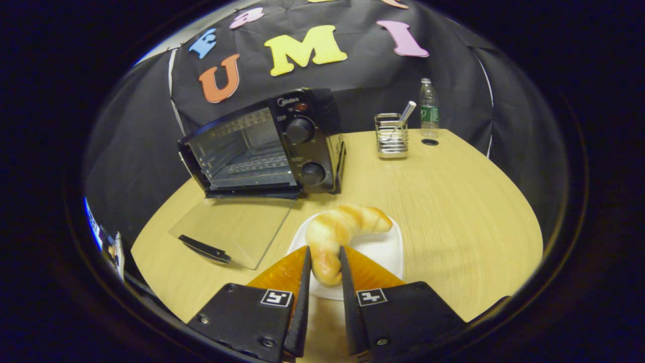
Can you tell if the spot at pixel [298, 290] is more than 13 centimetres away from the camera?
Answer: no
How far away from the viewer does the spot at pixel [333, 85] sit? A rough figure will do. Don't use digits.
Answer: fifty-three centimetres
Given the spot at pixel [322, 259] and the spot at pixel [273, 228], return the one closer to the camera.
Answer: the spot at pixel [322, 259]
Out of the spot at pixel [297, 302] and the spot at pixel [338, 183], which is closer in?
Answer: the spot at pixel [297, 302]
What's the z-distance of the spot at pixel [436, 104] from the camera? A rough figure will do. Don't use digits.
Answer: thirty-five centimetres
